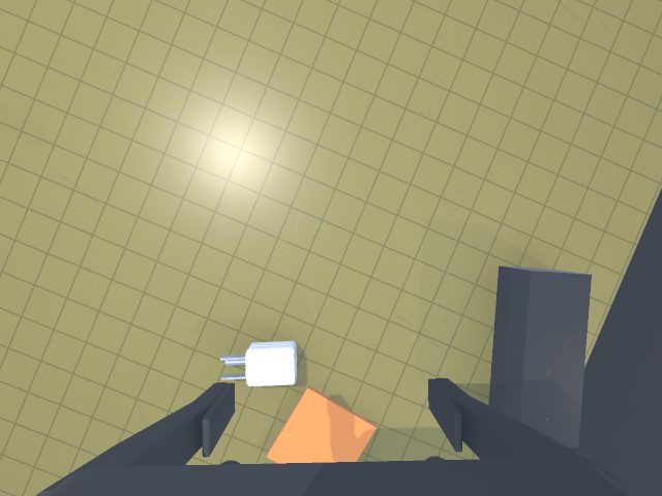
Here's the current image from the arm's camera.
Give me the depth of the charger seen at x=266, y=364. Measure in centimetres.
25

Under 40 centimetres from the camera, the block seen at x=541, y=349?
Yes

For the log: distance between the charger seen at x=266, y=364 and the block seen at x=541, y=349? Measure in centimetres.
17

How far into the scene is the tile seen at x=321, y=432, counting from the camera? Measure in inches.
11

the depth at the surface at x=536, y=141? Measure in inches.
11

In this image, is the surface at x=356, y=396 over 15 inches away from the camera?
No

